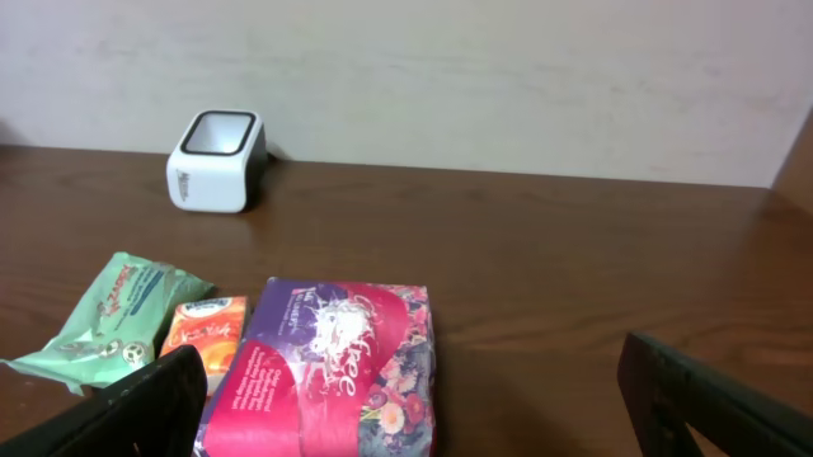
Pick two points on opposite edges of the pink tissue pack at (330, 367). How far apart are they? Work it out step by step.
Real span ≈ 11.4 cm
Endpoints: (230, 367), (435, 367)
Span in the image = 435 − 230 = 205 px
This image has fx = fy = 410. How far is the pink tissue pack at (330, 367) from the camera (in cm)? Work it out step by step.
Distance = focal length × real span ÷ span in the image = 410 × 11.4 ÷ 205 = 22.8 cm
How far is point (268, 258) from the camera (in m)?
0.403
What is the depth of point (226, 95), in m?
0.547
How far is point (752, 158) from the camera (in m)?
0.580
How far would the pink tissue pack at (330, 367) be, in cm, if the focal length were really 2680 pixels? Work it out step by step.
Distance = focal length × real span ÷ span in the image = 2680 × 11.4 ÷ 205 = 149.0 cm
